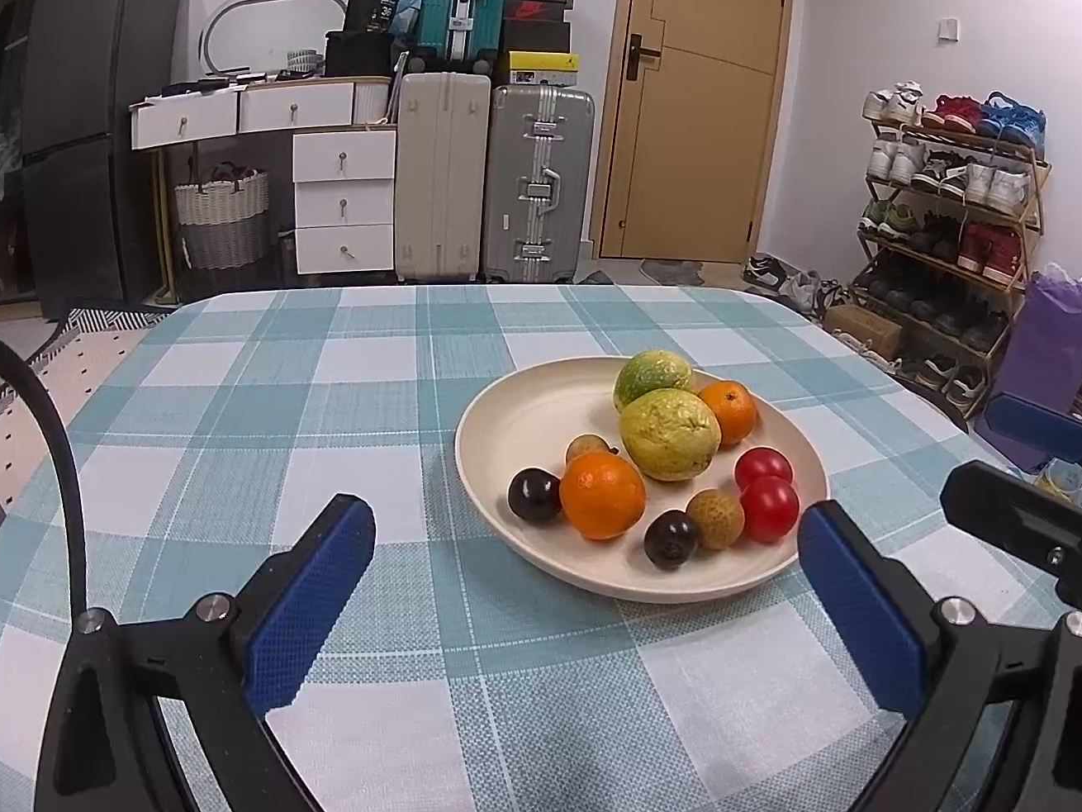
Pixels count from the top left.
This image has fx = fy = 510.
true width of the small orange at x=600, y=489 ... 37 mm
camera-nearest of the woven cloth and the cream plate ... the woven cloth
